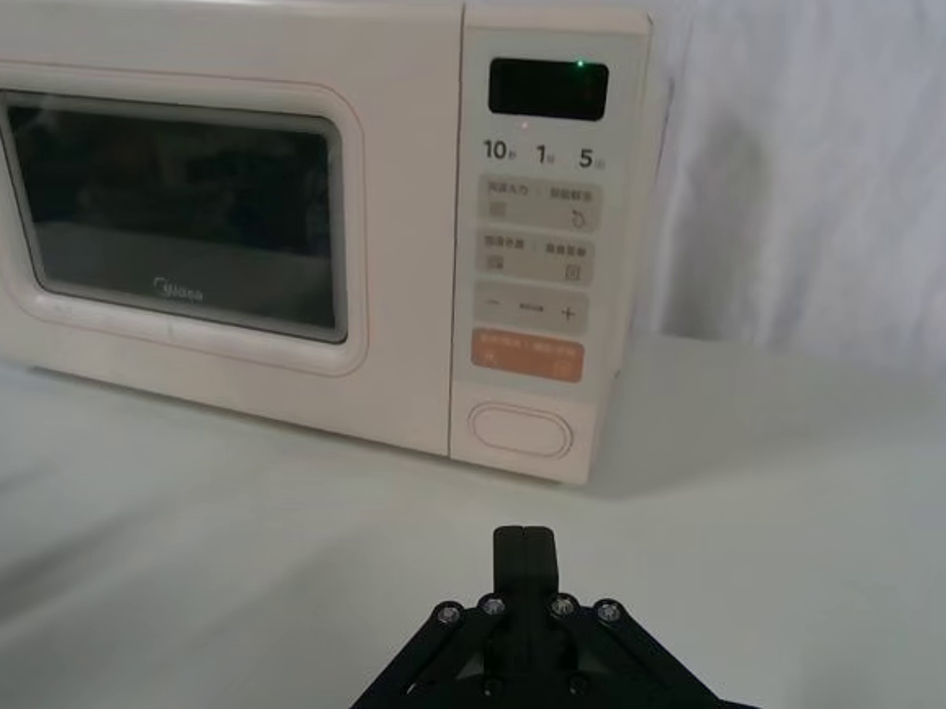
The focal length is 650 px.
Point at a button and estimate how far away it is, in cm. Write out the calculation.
Location: (508, 427)
Endpoints: (469, 420), (570, 438)
Size in pixels = sqrt((570 - 469)^2 + (438 - 420)^2) = 103 px
Actual size ≈ 5.7 cm
Distance = focal length * actual size / size in pixels = 650 * 5.7 / 103 = 36.0 cm
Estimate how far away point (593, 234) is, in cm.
30.2
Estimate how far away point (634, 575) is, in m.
0.317
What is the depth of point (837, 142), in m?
0.565
